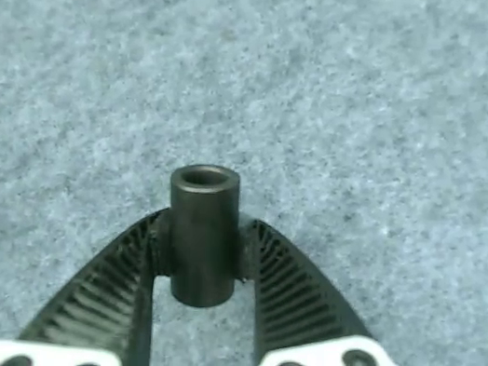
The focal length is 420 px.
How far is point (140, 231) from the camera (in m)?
0.112
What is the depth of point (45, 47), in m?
0.149
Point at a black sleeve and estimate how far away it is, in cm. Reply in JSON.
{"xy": [205, 198], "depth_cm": 10.3}
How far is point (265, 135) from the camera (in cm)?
14.2
